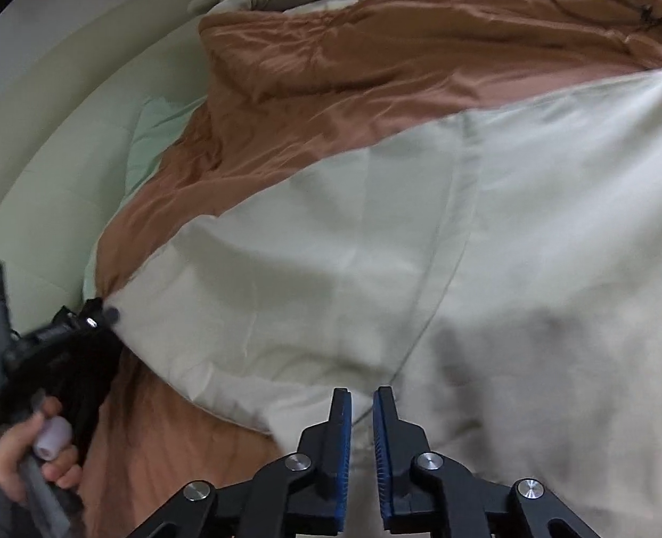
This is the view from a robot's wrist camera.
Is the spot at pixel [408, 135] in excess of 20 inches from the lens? no
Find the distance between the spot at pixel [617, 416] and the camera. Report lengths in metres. 0.083 metres
